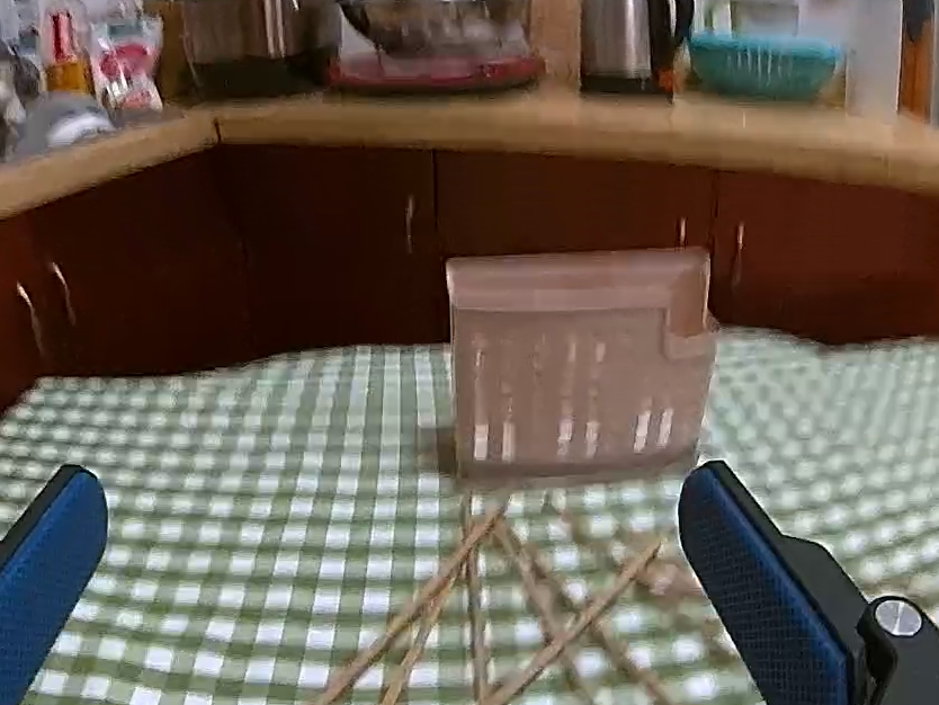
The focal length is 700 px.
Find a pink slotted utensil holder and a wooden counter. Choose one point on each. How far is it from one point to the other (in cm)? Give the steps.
Pink slotted utensil holder: pixel (579, 368), depth ≈ 43.0 cm
Wooden counter: pixel (622, 126), depth ≈ 78.1 cm
Offset across the image ≈ 28.2 cm
Depth offset = 78.1 − 43.0 = 35.1 cm
Total distance = √(offset across the image² + depth offset²) = √(28.2² + 35.1²) = 45.0 cm
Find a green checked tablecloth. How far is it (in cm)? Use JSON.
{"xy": [194, 543], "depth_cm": 42.4}
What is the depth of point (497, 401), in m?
0.443
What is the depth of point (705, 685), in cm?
29.0
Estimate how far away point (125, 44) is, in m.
1.182
